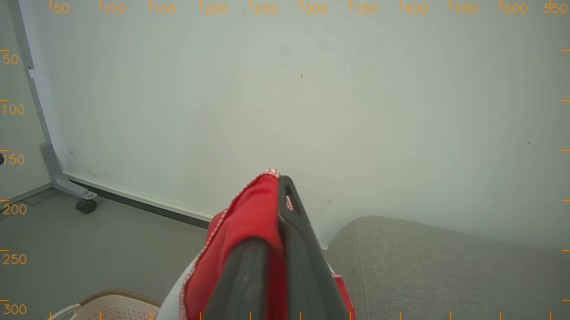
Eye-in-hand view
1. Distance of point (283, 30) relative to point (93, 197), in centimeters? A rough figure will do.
88 cm
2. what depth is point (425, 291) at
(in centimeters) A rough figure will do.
31 cm
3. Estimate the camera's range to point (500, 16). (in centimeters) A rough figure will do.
38 cm
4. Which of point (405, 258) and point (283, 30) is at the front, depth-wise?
Point (405, 258)
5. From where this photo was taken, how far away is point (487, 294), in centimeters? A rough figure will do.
31 cm
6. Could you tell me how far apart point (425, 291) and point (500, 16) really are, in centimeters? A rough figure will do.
53 cm
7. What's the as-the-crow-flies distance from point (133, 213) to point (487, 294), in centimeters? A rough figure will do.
104 cm
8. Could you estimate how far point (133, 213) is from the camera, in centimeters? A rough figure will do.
83 cm
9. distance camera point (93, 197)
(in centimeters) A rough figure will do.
79 cm
